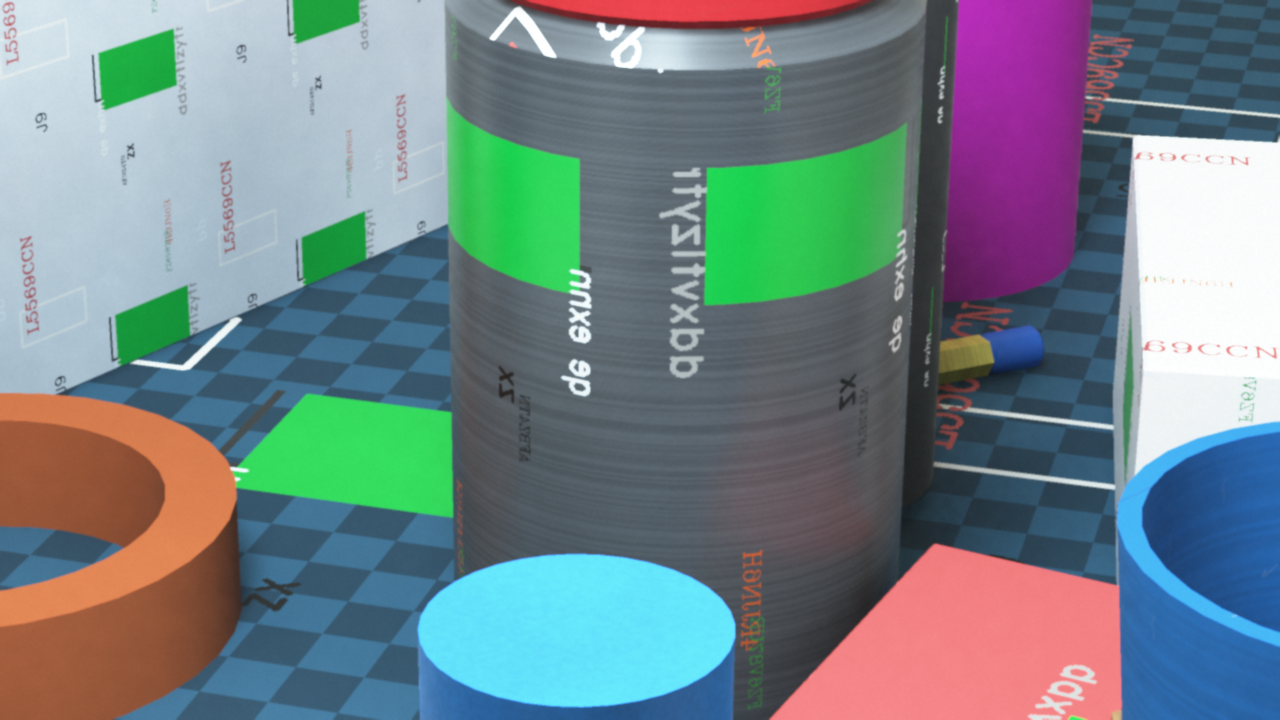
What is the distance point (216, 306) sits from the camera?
0.713 m

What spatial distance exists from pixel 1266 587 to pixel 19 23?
33.7cm

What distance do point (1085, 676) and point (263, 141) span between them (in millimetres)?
292

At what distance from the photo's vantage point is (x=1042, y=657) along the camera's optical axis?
1.632ft

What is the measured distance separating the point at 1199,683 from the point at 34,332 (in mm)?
375

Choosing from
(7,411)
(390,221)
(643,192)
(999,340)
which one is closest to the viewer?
(643,192)

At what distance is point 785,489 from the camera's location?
1.670 feet

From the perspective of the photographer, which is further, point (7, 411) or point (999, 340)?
point (999, 340)

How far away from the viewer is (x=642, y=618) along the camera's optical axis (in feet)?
0.938

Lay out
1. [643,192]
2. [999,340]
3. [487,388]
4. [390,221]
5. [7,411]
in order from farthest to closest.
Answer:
1. [390,221]
2. [999,340]
3. [7,411]
4. [487,388]
5. [643,192]

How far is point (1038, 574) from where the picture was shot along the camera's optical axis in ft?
1.721

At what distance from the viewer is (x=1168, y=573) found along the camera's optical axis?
35.7cm

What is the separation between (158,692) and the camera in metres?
0.553

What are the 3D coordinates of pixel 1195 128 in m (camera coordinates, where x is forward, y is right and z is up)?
(0.855, 0.158, 0.066)

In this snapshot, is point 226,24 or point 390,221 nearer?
point 226,24

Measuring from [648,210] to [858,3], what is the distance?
0.048 metres

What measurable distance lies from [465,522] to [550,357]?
47 mm

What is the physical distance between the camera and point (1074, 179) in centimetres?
74.7

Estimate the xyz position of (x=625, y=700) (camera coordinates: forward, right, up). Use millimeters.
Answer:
(272, -1, -31)

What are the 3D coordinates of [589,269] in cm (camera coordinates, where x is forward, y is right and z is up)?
(49.2, -0.8, 1.5)

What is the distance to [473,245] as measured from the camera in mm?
509

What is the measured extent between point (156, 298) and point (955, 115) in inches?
7.59

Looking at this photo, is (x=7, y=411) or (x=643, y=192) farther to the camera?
(x=7, y=411)
